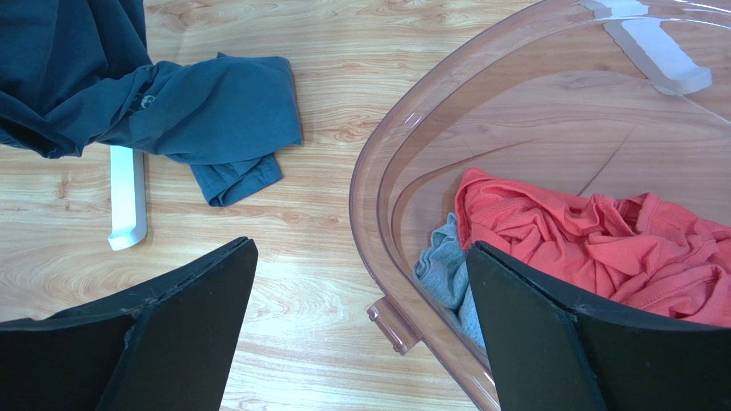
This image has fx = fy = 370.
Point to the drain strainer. Not visible.
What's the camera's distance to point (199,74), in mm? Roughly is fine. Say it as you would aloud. Three hundred seventy-nine millimetres.
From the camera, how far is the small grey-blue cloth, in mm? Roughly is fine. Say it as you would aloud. Two hundred ninety-five millimetres.
